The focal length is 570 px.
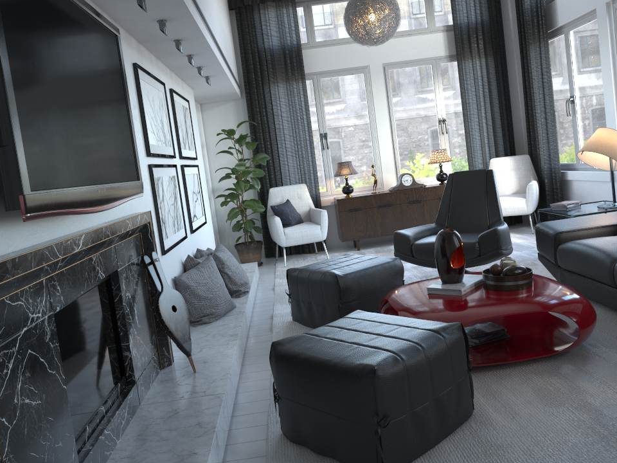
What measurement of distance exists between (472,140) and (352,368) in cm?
528

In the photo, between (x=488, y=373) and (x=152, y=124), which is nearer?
(x=488, y=373)

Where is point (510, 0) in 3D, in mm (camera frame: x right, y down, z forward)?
(2376, -2715, 6611)

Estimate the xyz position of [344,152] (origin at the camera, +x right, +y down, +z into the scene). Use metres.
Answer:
(0.43, -0.94, 6.74)

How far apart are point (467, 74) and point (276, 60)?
2219 mm

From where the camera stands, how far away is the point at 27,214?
1365mm

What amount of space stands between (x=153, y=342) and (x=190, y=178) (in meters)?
2.03

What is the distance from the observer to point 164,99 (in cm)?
382

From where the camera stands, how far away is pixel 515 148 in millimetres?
6725

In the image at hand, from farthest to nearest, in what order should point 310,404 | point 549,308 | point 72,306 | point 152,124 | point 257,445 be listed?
point 152,124 → point 549,308 → point 257,445 → point 310,404 → point 72,306

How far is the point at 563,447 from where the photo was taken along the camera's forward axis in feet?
6.33

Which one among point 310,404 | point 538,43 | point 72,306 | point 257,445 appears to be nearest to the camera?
point 72,306

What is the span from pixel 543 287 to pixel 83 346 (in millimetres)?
2093

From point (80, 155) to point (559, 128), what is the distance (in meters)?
5.63

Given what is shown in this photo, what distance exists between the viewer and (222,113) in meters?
6.60

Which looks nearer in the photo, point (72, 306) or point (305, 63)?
point (72, 306)

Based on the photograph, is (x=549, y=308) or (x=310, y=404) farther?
(x=549, y=308)

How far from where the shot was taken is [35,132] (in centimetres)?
147

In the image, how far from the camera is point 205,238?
4.99 metres

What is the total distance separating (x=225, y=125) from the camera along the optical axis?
6616mm

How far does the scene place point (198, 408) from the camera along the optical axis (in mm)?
2261

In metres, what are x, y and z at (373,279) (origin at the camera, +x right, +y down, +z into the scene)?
(0.40, 0.29, 3.53)

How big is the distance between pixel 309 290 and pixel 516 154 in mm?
4269
